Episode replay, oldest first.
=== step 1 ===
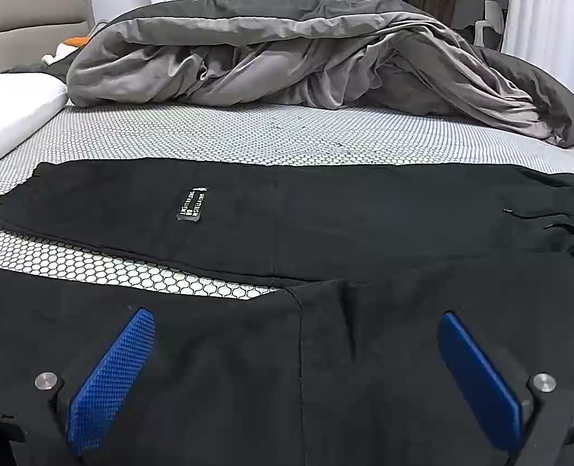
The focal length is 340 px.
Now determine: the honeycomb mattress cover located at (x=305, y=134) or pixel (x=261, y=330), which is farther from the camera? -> the honeycomb mattress cover located at (x=305, y=134)
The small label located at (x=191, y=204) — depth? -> about 38.5 centimetres
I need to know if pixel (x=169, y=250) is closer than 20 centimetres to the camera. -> no
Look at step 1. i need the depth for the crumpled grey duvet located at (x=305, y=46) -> about 77.2 centimetres
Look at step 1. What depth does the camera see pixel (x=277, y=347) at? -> about 19.8 centimetres
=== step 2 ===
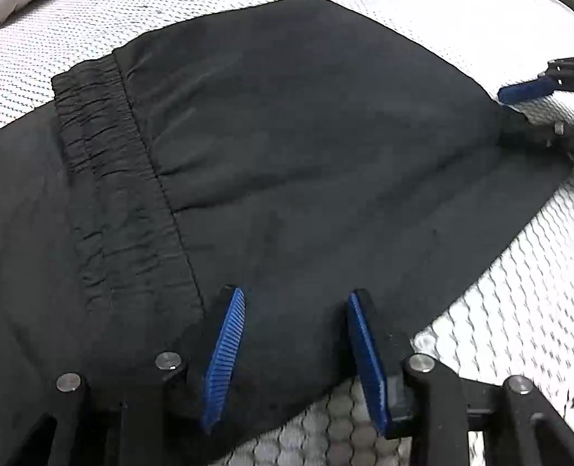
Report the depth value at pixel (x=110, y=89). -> about 20.3 centimetres
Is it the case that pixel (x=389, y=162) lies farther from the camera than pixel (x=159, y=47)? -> no
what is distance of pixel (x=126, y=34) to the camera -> about 32.3 centimetres
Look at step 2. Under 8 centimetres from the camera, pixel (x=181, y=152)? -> no
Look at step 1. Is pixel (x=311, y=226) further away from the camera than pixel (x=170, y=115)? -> no
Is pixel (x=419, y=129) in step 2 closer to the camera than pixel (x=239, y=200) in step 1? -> yes
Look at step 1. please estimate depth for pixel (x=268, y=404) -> about 17.0 centimetres
